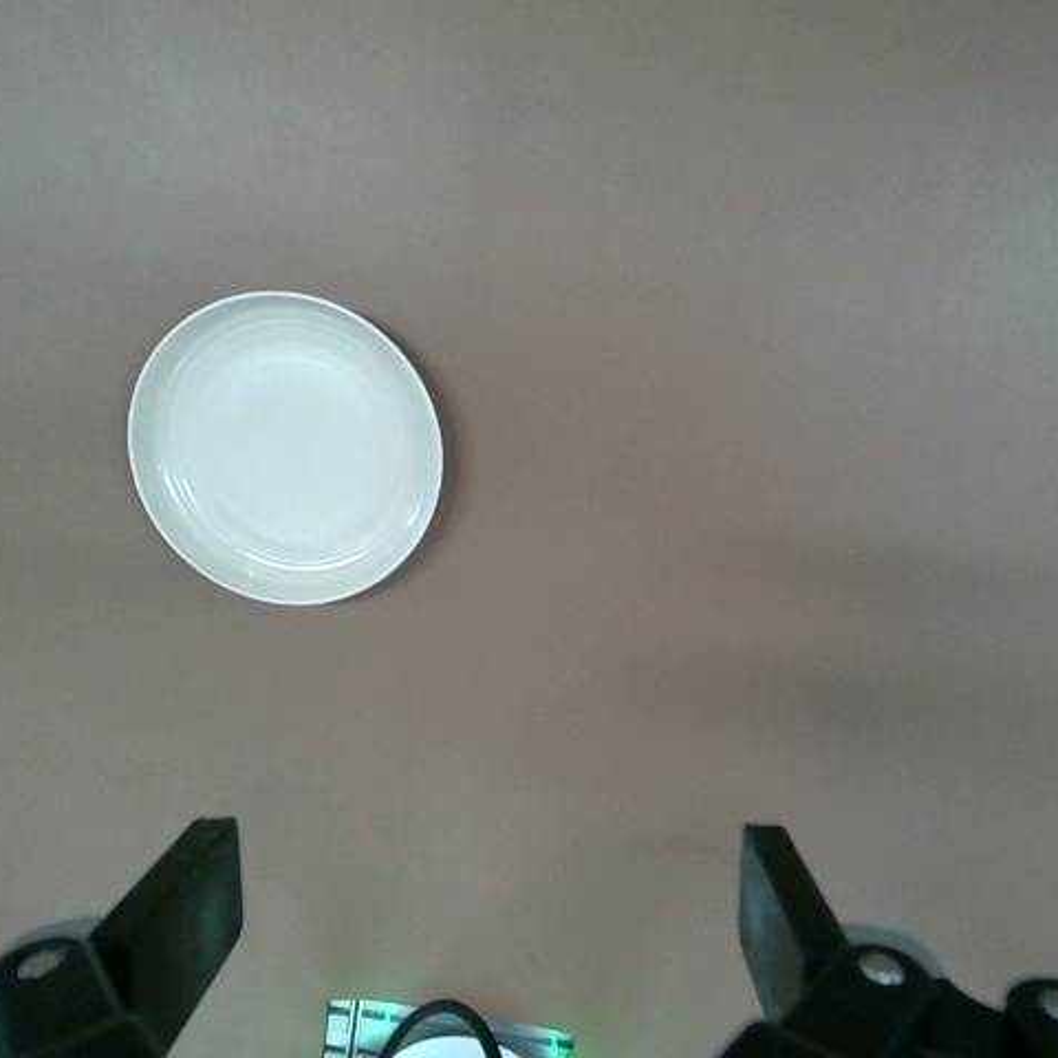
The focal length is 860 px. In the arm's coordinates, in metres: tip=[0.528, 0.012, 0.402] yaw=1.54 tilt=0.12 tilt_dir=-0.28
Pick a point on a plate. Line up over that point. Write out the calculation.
Plate: pixel (281, 419)
Going straight down, the gripper lands at: (550, 478)
Offset right in the image ≈ -0.172 m
Offset up in the image ≈ 0.041 m
Image right, in the arm's axes = (cos(yaw), sin(yaw)) = (cos(1.54), sin(1.54)) = (0.031, 1.000)
Image up, in the arm's axes = (-sin(yaw), cos(yaw)) = (-1.000, 0.031)
Move = offset right × image right + offset up × image up = -0.172 × (0.031, 1.000) + 0.041 × (-1.000, 0.031) = (-0.046, -0.171) m
Target = tip + move = (0.528, 0.012) + (-0.046, -0.171) = (0.482, -0.159) m
Length of the move = √((-0.046)² + (-0.171)²) = 0.177 m
Lined up before moving (within 0.02 m)? 0.177 ≥ 0.02, so no
